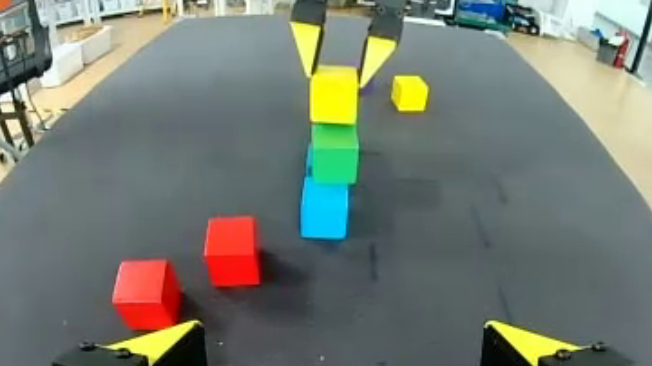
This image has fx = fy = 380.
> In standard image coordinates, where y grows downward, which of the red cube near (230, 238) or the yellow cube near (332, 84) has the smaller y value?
The yellow cube.
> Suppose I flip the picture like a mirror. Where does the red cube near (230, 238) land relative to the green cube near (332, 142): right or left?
Right.
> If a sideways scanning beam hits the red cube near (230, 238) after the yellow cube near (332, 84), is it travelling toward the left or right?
Left.
